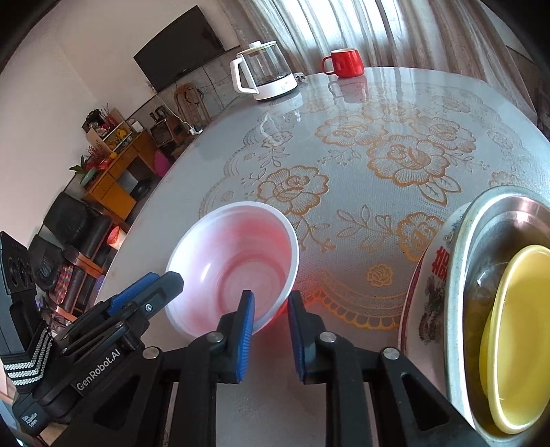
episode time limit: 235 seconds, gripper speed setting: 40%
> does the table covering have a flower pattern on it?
yes, it has flowers
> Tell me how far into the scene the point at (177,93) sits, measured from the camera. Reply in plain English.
In camera coordinates, the point at (177,93) has a depth of 1709 millimetres.
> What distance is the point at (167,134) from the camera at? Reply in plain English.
The estimated depth of the point at (167,134) from the camera is 2123 millimetres.
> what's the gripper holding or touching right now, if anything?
it's gripping the rim of a tilted pink and white bowl.
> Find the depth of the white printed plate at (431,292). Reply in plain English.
From the viewpoint of this photo, the white printed plate at (431,292) is 93 millimetres away.
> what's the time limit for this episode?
the episode time limit is 235 seconds.
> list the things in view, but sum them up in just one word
kitchenware
